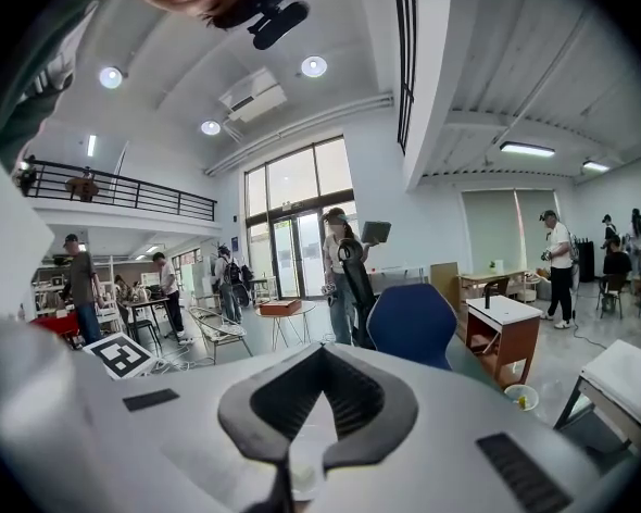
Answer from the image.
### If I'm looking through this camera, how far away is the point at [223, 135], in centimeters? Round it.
Approximately 413 cm.

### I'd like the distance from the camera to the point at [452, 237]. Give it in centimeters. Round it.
It's 269 cm away.

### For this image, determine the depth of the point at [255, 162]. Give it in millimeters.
Roughly 4414 mm from the viewpoint.

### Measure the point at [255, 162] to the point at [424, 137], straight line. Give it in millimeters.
It's about 4538 mm.

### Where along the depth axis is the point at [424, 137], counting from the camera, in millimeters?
Roughly 1453 mm from the viewpoint.

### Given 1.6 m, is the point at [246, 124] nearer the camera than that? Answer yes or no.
no

